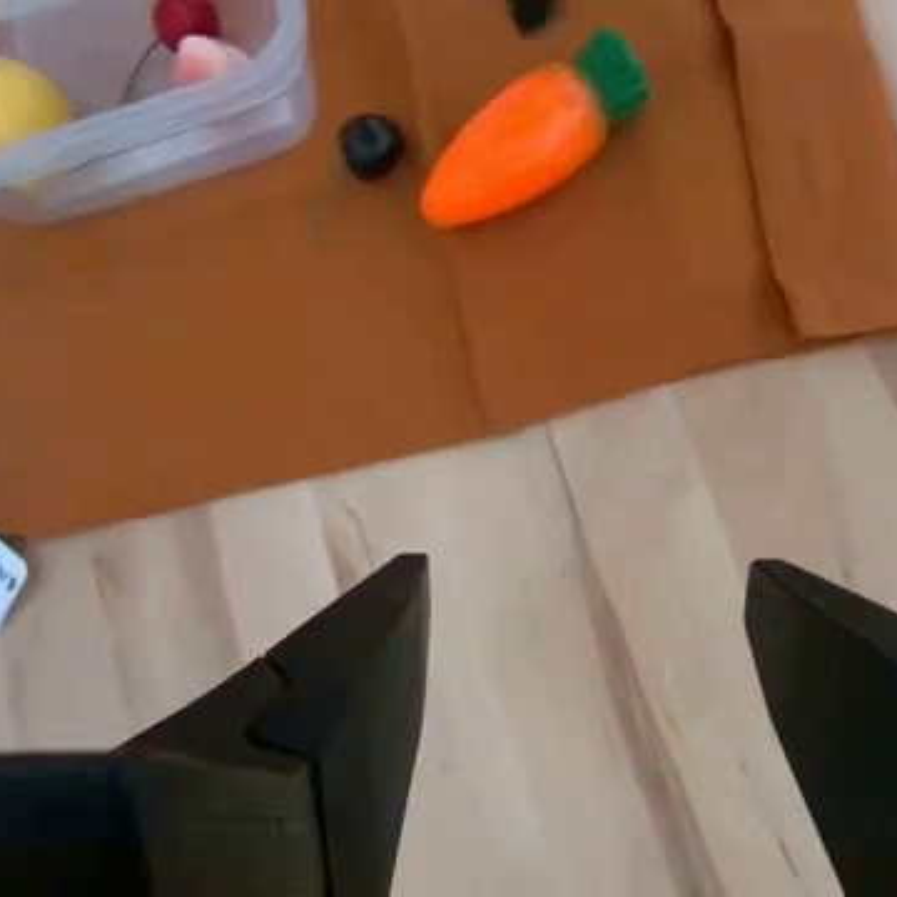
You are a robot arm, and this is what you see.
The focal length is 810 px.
After rotating the image a quarter turn to the right, would the carrot sit below or above the yellow lemon?
A: above
B: below
B

Which side of the image, right or left, is farther from the yellow lemon?
A: left
B: right
B

